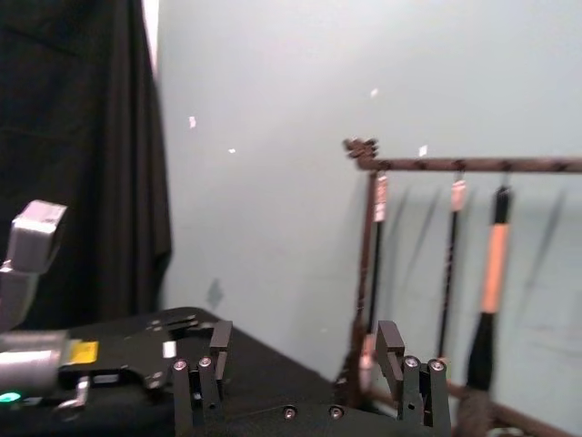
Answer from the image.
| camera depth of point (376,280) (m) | 0.43 |
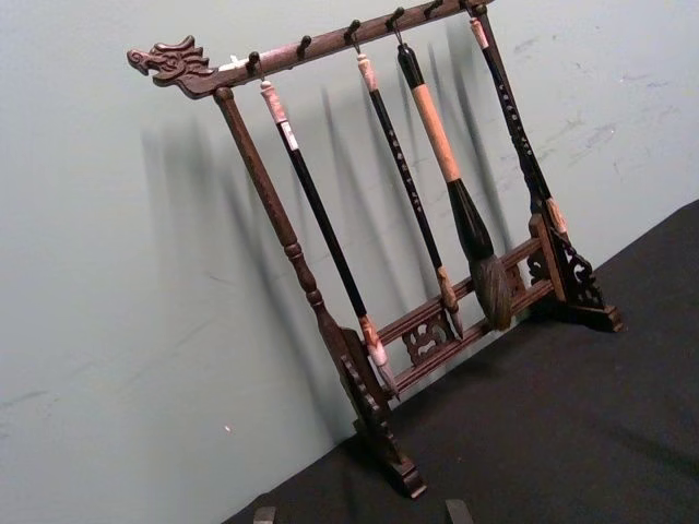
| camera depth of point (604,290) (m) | 0.44 |
